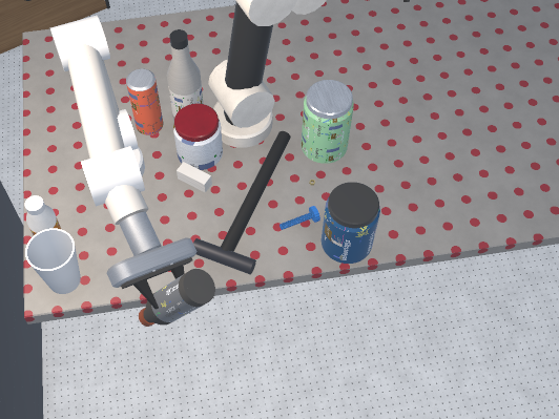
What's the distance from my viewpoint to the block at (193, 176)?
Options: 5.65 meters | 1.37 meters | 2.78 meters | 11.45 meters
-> 1.37 meters
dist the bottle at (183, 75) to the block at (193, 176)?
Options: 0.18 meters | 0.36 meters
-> 0.18 meters
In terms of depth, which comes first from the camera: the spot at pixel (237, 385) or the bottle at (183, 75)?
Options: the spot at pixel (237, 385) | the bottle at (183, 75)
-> the bottle at (183, 75)
